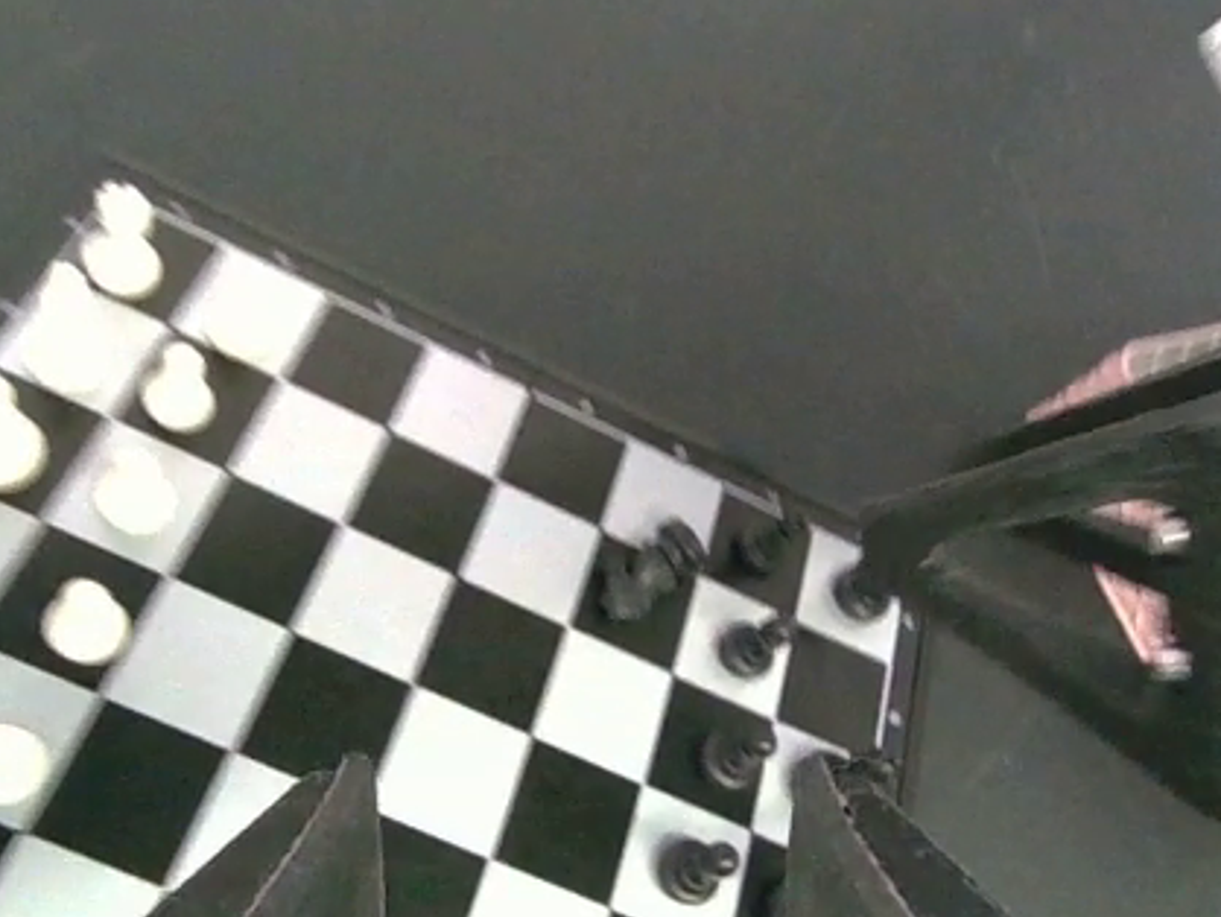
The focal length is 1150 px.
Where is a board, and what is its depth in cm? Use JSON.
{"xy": [366, 576], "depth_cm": 28.9}
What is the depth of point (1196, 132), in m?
0.57
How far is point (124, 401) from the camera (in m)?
0.29
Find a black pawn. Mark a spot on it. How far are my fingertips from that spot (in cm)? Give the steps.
Where the fingertips would meet: pixel (590, 835), depth ≈ 9.6 cm
Black pawn: pixel (690, 868), depth ≈ 27.5 cm
Ahead = object depth − fingertip depth = 27.5 − 9.6 = 17.9 cm
Right of the fingertips ≈ 2.5 cm
Down from the fingertips ≈ 7.0 cm
Straight-line distance = √(ahead² + right² + down²) = √(17.9² + 2.5² + 7.0²) = 19.4 cm
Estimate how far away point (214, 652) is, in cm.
26.6
